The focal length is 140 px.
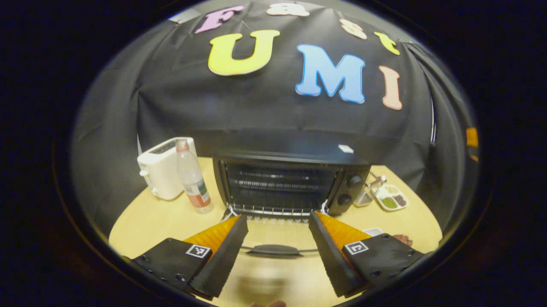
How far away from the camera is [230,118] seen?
55.0 centimetres

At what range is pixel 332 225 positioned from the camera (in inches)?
4.10

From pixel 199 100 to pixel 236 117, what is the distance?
0.20 metres

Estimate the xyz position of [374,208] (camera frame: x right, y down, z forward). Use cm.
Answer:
(34.7, 20.0, 34.5)

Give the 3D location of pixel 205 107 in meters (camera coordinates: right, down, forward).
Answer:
(-0.305, -0.256, 0.518)

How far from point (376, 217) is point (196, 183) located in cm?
53.6

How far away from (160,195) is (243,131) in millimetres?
453

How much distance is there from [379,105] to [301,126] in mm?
452

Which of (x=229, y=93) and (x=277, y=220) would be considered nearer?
(x=277, y=220)

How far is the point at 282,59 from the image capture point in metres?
0.44

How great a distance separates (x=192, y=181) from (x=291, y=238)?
0.925 feet

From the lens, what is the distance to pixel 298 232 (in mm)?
290

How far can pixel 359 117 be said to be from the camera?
53.6cm

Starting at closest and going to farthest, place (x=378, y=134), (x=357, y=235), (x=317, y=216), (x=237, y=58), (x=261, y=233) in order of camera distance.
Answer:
(x=357, y=235) < (x=317, y=216) < (x=261, y=233) < (x=237, y=58) < (x=378, y=134)

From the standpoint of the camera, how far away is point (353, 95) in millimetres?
494

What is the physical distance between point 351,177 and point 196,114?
0.65 metres

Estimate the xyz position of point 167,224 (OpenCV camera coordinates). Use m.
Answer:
(-0.309, 0.224, 0.260)

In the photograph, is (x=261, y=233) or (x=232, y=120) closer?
(x=261, y=233)

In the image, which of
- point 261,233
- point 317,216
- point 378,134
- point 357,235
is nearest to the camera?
point 357,235

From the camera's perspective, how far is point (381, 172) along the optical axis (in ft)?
1.86

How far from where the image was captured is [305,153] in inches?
11.68

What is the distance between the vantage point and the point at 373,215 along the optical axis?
1.046 ft

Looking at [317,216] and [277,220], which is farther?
[277,220]
